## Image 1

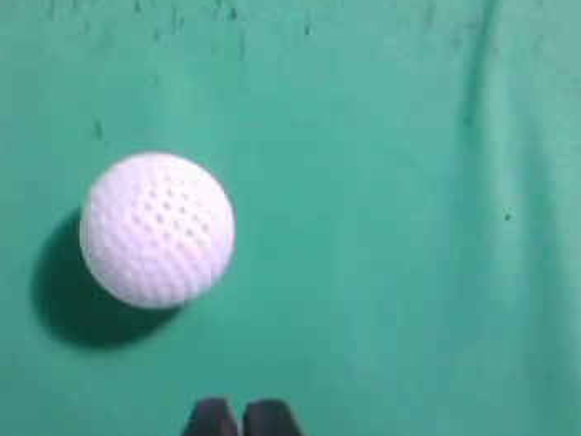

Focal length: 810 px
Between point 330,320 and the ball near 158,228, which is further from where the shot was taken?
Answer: Point 330,320
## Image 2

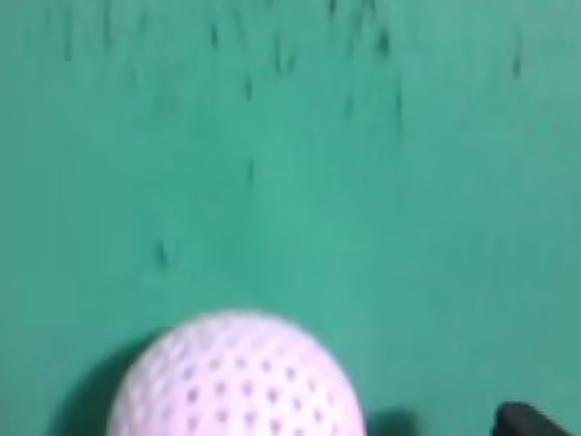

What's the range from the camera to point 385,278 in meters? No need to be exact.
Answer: 0.14 meters
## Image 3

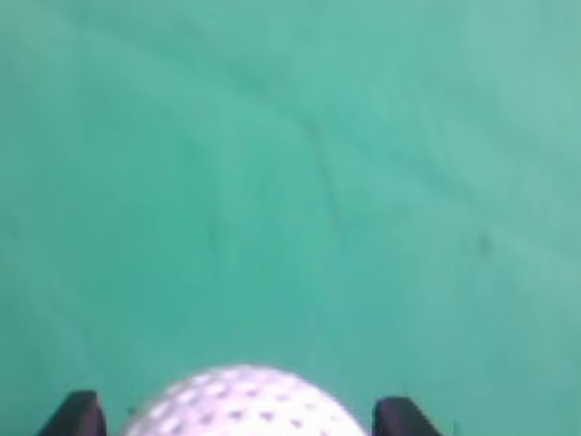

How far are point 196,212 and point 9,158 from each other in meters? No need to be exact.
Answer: 0.06 meters
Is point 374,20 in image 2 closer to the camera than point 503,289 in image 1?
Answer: Yes
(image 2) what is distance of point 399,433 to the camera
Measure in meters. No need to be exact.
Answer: 0.15 meters
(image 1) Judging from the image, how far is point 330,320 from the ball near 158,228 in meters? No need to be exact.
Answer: 0.07 meters
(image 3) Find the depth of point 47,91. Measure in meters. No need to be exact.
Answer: 0.24 meters
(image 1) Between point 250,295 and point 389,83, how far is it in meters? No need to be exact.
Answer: 0.07 meters
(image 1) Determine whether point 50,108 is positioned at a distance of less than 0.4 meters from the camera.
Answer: Yes
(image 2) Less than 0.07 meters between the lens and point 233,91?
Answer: No
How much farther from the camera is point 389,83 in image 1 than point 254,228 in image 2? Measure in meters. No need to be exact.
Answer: 0.10 meters
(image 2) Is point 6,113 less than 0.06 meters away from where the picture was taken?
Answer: No
